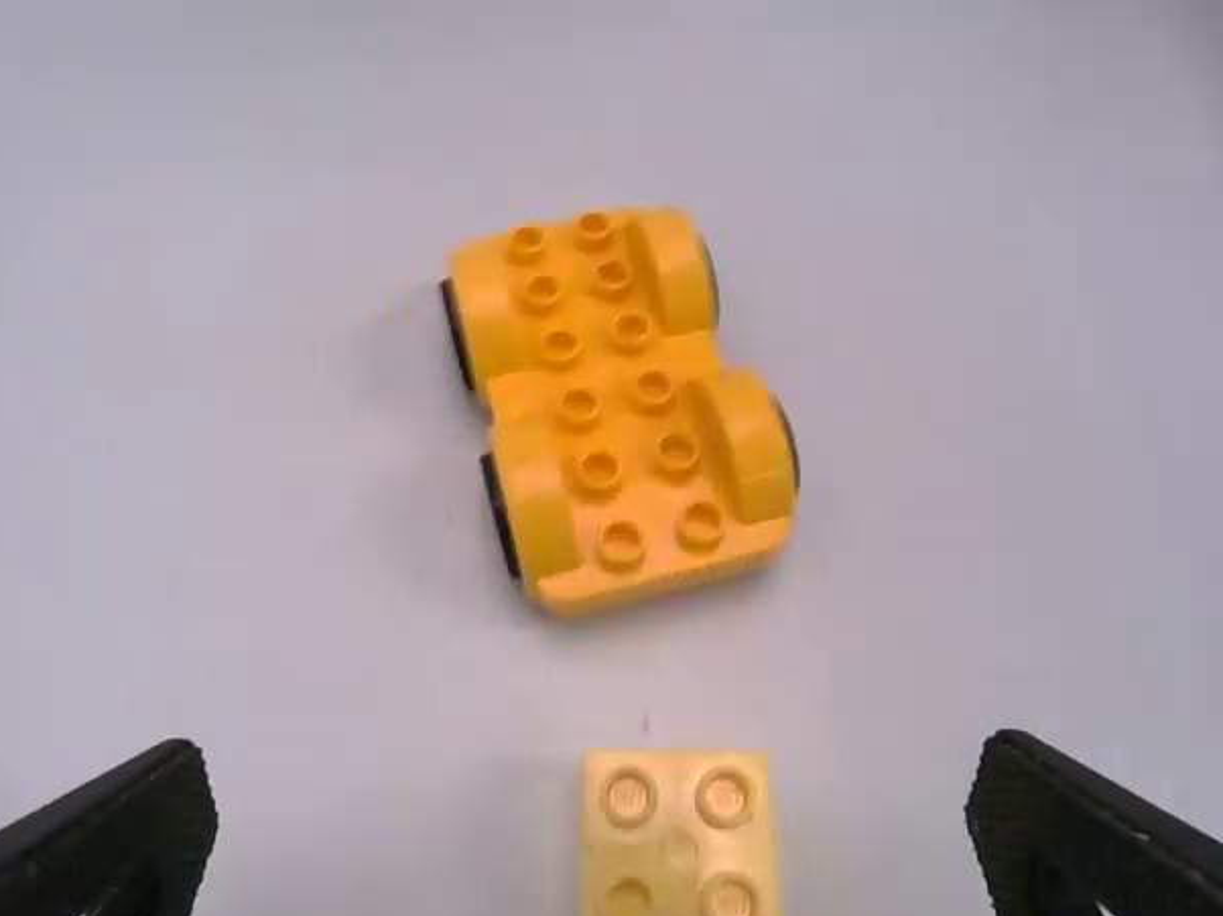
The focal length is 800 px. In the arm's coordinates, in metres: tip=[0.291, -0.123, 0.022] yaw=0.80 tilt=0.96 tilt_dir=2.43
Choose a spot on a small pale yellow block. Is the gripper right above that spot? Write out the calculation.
Small pale yellow block: at (681, 862)
Spot straight below the gripper: (615, 821)
Gap right in the picture ~ 0.011 m
Gap up in the picture ~ -0.006 m
Picture right, in the arm's axes = (cos(yaw), sin(yaw)) = (cos(0.80), sin(0.80)) = (0.697, 0.717)
Picture up, in the arm's axes = (-sin(yaw), cos(yaw)) = (-0.717, 0.697)
Move = gap right * picture right + gap up * picture up = 0.011 * (0.697, 0.717) + (-0.006) * (-0.717, 0.697) = (0.012, 0.004) m
New position = tip + move = (0.291, -0.123) + (0.012, 0.004) = (0.303, -0.119) m
Distance to move = sqrt(0.012**2 + 0.004**2) = 0.013 m
Lined up (within 0.02 m)? 0.013 < 0.02, so yes
